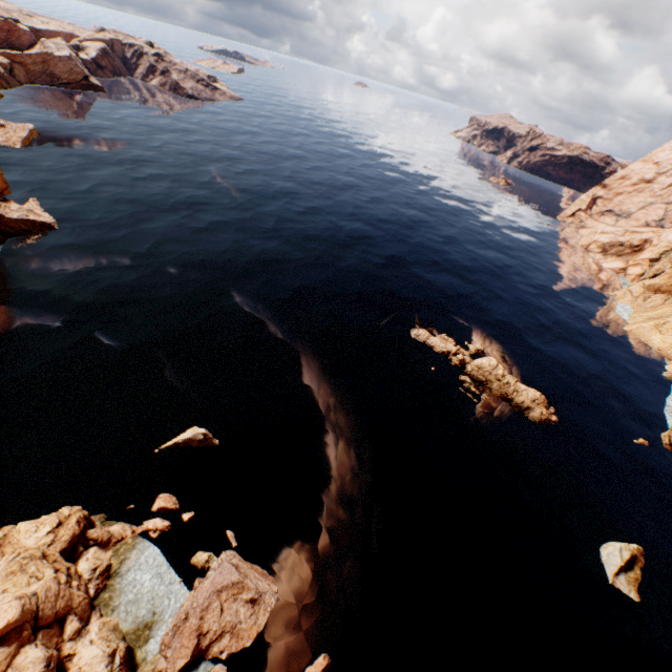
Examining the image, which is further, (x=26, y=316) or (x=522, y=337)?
(x=522, y=337)

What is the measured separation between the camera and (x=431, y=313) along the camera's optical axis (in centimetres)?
4622

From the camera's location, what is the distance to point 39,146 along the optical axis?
2325 inches

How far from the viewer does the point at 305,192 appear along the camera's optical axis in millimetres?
70625

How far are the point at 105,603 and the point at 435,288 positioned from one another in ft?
160

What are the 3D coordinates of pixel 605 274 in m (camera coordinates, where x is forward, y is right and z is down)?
(73.25, 58.71, -13.39)

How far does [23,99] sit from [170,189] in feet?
179

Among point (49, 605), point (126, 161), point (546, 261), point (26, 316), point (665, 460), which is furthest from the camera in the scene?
point (546, 261)

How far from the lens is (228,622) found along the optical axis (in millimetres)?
17281

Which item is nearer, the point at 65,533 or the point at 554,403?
the point at 65,533

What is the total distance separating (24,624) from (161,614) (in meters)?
6.38

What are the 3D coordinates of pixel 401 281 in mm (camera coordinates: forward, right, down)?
(51000, 9961, -8208)

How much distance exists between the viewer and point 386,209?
2908 inches

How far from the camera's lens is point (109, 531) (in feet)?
65.2

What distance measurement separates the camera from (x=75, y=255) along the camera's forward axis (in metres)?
38.9

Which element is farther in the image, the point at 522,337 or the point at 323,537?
the point at 522,337

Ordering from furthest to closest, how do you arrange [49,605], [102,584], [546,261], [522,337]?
[546,261] > [522,337] > [102,584] > [49,605]

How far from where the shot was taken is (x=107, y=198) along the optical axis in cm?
5041

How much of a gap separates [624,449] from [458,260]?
1482 inches

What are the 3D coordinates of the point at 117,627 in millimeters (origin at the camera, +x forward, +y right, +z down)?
(16609, -10822, 14403)

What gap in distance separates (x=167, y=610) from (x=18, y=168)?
6572cm

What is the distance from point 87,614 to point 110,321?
2418cm

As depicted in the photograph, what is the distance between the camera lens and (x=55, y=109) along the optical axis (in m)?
75.4
